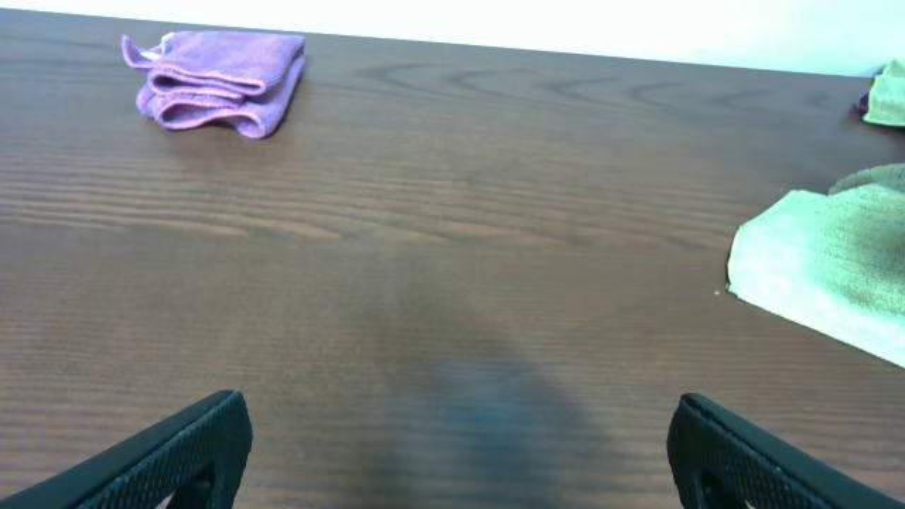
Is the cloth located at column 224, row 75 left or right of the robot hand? Left, I think.
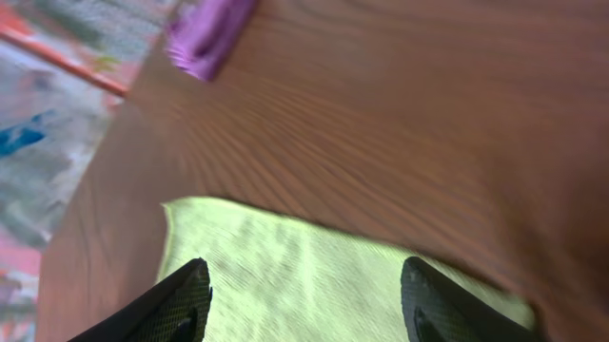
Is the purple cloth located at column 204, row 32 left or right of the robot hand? Left, I think.
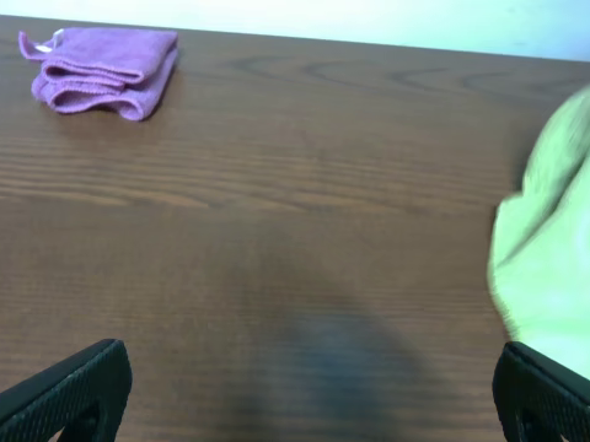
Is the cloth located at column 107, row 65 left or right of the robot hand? Left, I think.
